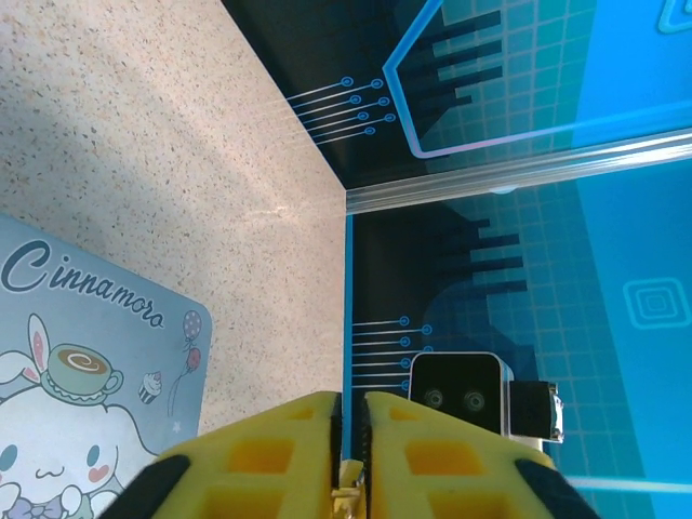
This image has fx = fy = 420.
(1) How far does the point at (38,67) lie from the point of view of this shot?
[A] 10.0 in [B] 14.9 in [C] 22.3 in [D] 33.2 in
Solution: [A]
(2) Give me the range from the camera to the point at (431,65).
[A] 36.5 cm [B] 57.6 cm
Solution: [B]
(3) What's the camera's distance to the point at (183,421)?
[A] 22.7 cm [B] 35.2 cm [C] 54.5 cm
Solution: [A]
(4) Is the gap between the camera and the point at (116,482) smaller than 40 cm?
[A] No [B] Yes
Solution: [B]
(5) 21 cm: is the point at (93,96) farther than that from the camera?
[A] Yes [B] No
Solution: [A]
